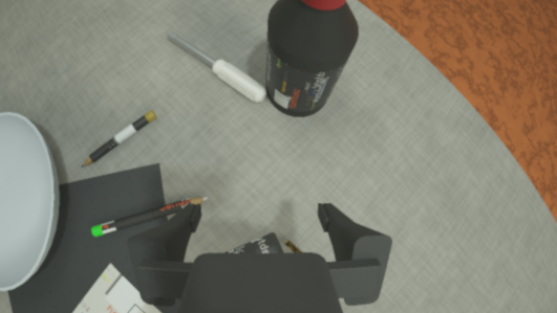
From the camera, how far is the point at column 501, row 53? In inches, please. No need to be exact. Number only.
48

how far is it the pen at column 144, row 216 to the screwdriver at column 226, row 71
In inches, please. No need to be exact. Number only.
6

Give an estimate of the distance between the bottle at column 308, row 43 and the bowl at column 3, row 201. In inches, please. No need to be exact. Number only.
14

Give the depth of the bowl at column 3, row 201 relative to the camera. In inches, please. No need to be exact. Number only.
10

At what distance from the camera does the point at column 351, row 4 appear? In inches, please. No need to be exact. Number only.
13

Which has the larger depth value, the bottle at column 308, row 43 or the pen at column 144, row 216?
pen

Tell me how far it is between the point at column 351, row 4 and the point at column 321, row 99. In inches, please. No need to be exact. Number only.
6

